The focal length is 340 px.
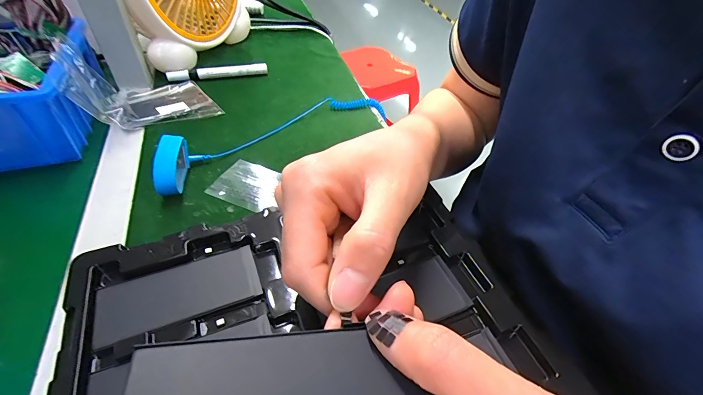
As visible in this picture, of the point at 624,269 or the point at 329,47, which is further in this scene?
the point at 329,47

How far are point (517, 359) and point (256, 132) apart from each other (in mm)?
358

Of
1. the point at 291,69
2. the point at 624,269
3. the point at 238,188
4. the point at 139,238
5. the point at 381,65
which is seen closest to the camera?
the point at 624,269

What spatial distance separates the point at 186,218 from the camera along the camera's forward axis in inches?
12.72

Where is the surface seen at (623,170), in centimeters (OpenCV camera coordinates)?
(13.5, -1.4, 16.9)

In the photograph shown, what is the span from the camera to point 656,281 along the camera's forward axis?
0.524ft

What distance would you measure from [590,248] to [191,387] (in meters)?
0.197

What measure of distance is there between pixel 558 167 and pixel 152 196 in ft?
1.143

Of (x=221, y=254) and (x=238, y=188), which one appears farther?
(x=238, y=188)

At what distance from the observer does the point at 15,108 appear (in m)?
0.313

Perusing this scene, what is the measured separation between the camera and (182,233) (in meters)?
0.253

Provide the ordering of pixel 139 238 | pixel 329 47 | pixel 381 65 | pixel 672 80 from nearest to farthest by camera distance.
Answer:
pixel 672 80 → pixel 139 238 → pixel 329 47 → pixel 381 65

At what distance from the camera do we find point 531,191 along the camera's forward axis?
0.210 metres

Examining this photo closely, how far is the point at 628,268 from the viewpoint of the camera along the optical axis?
6.66 inches

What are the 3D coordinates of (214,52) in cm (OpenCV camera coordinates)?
(-22.6, -23.8, 56.0)

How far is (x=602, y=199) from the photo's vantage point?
0.179 meters

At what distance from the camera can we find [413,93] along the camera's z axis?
49.97 inches

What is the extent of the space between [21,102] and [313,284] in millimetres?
354

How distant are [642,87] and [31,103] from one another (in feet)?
1.510

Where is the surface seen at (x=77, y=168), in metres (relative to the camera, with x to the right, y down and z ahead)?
(-0.299, -0.032, 0.372)

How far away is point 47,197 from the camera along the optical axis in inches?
14.42

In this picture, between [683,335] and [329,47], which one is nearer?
[683,335]

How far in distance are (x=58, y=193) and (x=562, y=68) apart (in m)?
0.476
